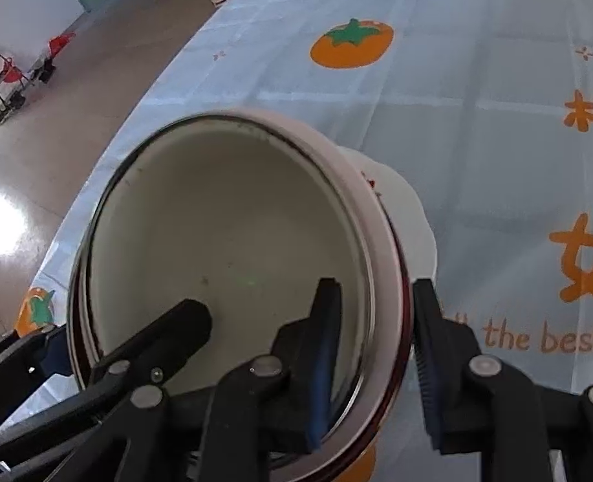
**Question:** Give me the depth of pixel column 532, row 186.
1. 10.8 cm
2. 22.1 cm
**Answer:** 2.

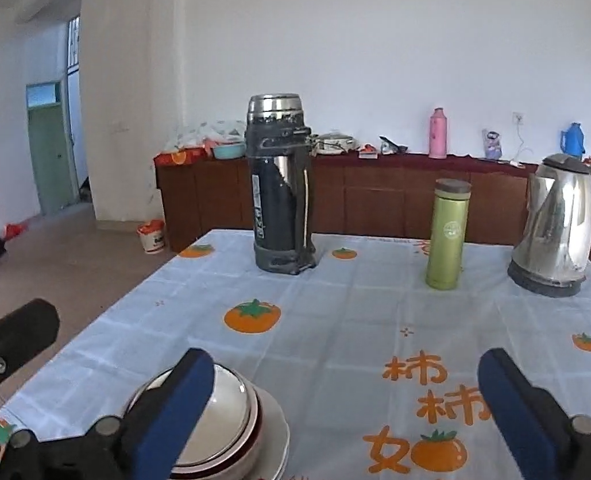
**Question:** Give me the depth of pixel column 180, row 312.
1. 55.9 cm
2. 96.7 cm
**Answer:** 1.

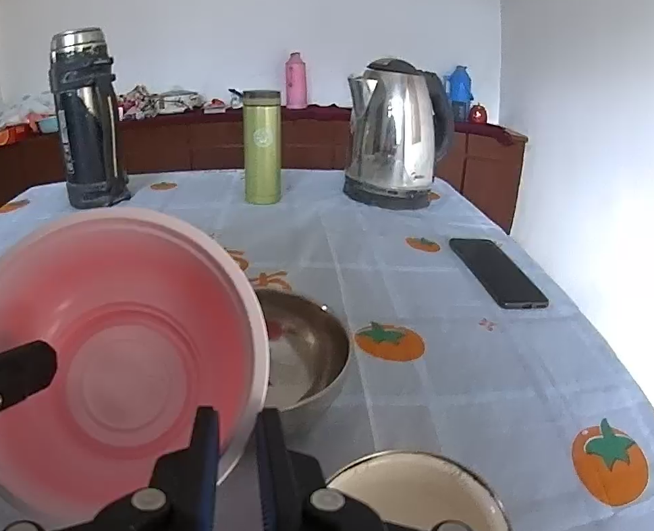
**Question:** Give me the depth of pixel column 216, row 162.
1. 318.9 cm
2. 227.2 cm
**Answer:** 2.

